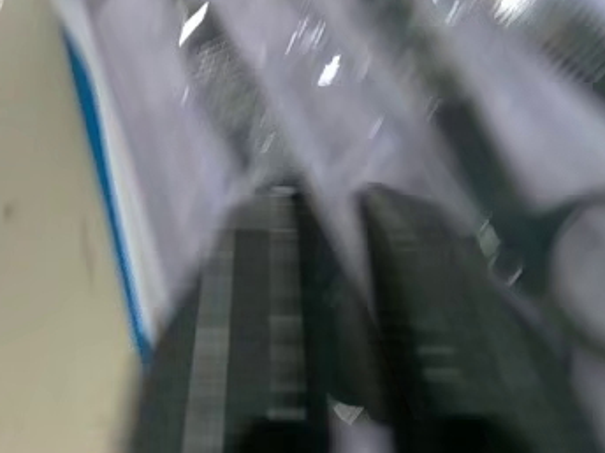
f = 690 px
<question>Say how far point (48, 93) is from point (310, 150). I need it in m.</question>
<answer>Roughly 0.07 metres</answer>
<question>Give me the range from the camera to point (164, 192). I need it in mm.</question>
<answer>Roughly 130 millimetres</answer>
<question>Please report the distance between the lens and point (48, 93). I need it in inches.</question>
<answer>Roughly 6 inches</answer>
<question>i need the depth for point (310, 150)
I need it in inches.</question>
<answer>Roughly 5 inches</answer>
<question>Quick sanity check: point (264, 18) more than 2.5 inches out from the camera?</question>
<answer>Yes</answer>
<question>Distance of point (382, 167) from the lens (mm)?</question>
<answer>Roughly 123 millimetres</answer>
